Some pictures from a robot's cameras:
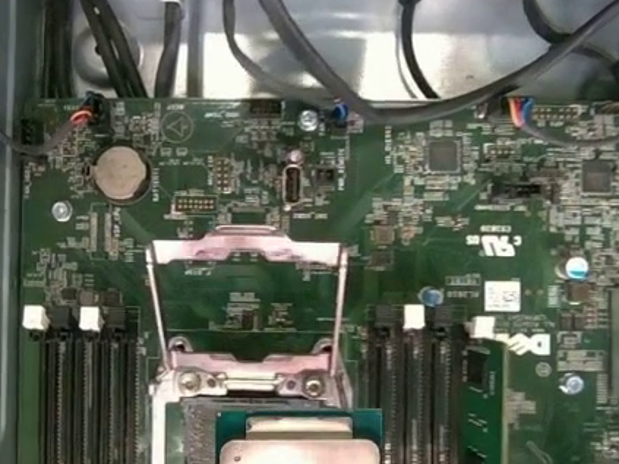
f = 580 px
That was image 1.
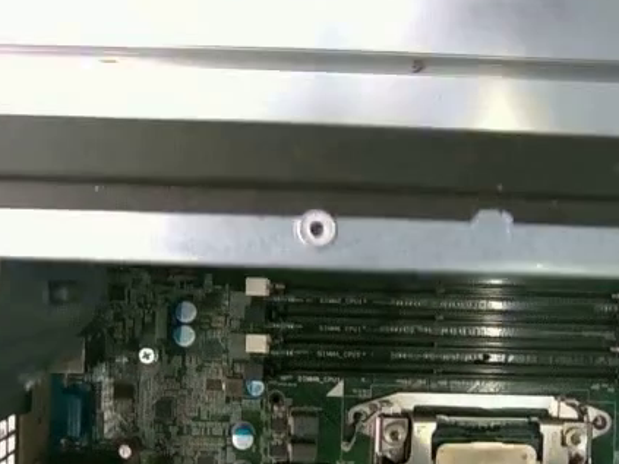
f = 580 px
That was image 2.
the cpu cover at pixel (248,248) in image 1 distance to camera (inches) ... 8.6
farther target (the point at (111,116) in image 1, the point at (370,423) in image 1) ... point at (111,116) in image 1
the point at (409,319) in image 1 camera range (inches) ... 8.0
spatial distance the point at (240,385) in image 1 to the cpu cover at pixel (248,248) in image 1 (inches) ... 2.0
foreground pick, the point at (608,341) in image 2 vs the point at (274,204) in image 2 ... point at (274,204) in image 2
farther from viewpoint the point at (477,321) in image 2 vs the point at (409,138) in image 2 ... point at (477,321) in image 2
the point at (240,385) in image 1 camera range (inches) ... 8.3
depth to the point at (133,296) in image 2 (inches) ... 8.5
